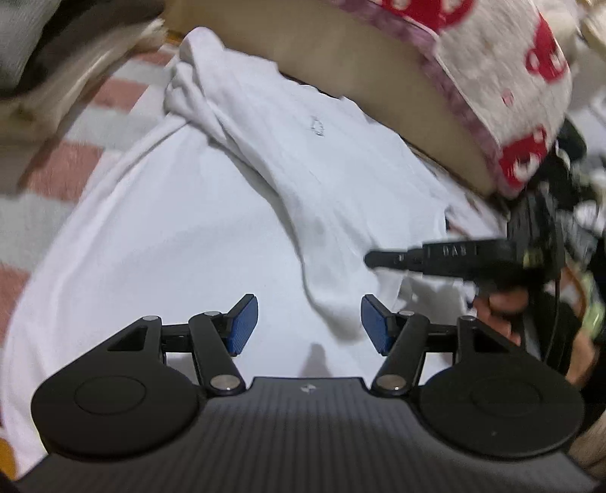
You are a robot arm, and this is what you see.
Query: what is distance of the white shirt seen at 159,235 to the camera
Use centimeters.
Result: about 19.0 cm
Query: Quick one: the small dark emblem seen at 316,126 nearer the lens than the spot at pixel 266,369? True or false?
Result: false
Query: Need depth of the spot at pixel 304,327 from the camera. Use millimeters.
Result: about 213 mm
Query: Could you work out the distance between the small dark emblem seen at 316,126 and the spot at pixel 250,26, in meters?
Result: about 0.278 m
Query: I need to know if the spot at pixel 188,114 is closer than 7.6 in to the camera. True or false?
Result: false
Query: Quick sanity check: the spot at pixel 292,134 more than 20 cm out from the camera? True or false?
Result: true
